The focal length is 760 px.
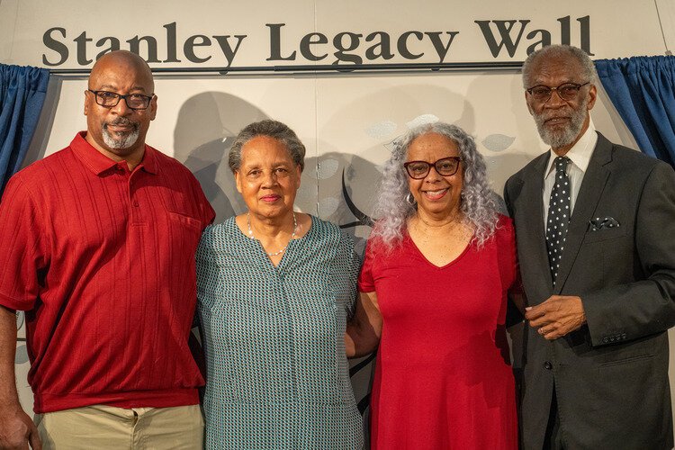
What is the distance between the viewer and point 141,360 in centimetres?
271

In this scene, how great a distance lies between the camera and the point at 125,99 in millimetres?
2801

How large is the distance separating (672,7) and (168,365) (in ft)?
9.09

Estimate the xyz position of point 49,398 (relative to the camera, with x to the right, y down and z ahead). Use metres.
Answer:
(-1.04, 0.62, 2.73)

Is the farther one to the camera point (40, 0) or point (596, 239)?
point (40, 0)

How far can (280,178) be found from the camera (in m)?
2.88

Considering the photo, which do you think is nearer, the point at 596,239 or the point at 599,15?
the point at 596,239

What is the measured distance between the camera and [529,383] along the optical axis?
2846 mm

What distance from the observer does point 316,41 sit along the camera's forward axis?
354 centimetres

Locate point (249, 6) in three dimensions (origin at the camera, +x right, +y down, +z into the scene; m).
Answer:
(-0.41, -1.02, 3.54)

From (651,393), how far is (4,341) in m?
2.27

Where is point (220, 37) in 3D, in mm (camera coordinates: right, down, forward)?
(-546, -873, 3535)

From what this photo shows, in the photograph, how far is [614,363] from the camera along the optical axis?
2.66 metres

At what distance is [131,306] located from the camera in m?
2.70

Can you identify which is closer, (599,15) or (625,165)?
(625,165)

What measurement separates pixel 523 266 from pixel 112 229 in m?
1.51

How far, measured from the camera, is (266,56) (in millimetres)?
3533

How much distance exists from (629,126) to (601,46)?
415 millimetres

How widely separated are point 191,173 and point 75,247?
0.76 m

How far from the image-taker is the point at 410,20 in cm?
355

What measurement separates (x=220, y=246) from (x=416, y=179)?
796 millimetres
